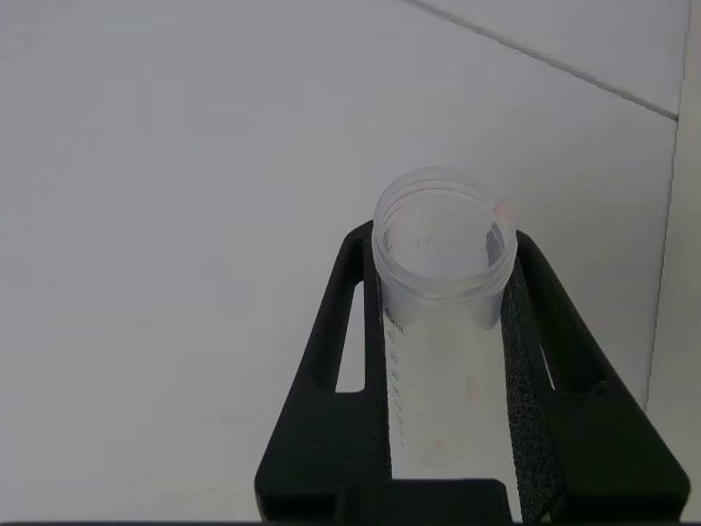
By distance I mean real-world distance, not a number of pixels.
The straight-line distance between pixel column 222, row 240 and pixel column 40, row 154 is 10 cm.
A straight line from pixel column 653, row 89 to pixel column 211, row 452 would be 41 cm long.
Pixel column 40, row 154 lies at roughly 27 cm from the camera.
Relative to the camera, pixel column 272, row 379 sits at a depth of 29 cm.
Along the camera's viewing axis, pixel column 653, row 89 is 37 cm out.
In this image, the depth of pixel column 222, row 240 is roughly 29 cm.
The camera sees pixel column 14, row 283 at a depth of 26 cm.
